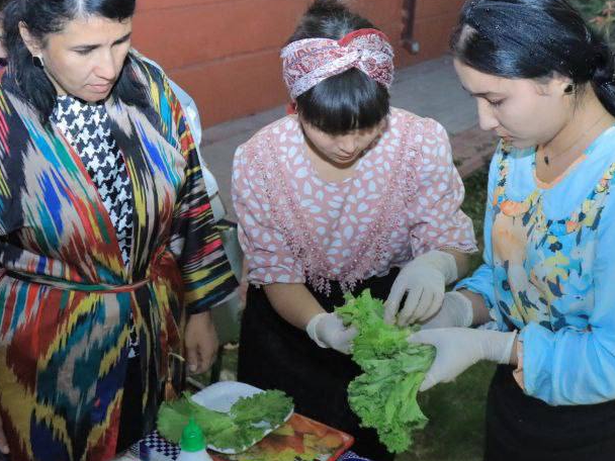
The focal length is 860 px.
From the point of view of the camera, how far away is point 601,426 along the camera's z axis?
1963mm

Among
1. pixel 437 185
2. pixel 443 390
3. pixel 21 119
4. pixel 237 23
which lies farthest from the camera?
pixel 237 23

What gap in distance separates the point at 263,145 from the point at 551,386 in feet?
3.58

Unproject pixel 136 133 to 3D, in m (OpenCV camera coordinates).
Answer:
(-0.45, -0.25, 2.24)

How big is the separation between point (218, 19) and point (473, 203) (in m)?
2.59

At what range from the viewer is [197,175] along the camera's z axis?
2.46 meters

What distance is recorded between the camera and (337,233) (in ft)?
8.42

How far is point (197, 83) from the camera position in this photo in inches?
278

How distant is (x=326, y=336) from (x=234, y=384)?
282mm

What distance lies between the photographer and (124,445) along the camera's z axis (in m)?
2.40

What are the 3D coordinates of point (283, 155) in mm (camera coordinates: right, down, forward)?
(-70, -220, 2504)

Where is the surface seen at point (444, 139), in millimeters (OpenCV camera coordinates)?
(412, -276, 2590)

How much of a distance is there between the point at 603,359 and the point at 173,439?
98 cm

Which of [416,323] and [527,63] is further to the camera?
[416,323]

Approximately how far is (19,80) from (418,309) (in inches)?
45.4

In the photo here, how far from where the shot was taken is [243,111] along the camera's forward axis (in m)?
7.70

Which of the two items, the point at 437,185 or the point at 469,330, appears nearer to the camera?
the point at 469,330

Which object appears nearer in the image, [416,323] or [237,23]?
[416,323]

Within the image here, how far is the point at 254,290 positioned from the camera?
277 centimetres

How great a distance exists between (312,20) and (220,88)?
5038 mm

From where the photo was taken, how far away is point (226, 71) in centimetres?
736

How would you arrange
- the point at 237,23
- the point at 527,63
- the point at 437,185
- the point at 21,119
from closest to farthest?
the point at 527,63
the point at 21,119
the point at 437,185
the point at 237,23

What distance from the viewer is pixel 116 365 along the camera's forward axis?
2289 millimetres
